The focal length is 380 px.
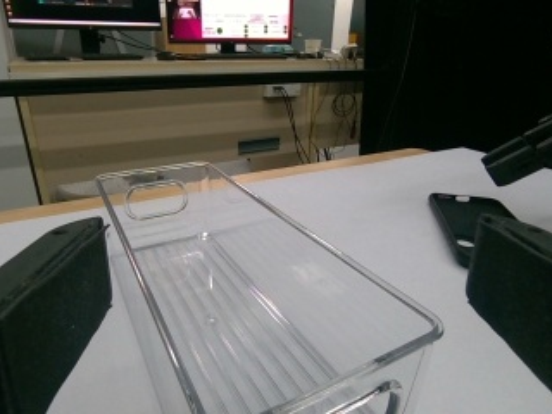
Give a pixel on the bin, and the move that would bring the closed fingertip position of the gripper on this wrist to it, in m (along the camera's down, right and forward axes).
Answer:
(254,302), offset (0.062, -0.017, 0.158)

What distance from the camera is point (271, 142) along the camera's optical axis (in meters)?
1.712

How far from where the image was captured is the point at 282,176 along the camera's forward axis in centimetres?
54.9

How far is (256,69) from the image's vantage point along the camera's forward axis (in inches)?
58.46

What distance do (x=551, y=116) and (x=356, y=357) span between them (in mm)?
323

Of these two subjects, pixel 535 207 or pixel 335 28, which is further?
pixel 335 28

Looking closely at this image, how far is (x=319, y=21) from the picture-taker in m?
2.550

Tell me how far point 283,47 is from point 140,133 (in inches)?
37.73

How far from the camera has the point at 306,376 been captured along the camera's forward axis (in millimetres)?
212

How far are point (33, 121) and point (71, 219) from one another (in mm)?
1055

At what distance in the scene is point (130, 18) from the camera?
1.552 meters

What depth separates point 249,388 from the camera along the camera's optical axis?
0.203 m

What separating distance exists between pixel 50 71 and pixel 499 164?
1306mm

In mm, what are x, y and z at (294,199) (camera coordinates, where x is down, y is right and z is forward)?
(-9, 21, 463)

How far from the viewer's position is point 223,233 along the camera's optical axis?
0.346m

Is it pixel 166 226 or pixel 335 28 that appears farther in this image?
pixel 335 28

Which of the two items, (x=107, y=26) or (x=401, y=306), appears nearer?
(x=401, y=306)

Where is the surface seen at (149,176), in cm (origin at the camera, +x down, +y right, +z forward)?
(-2.6, -10.9, 31.5)
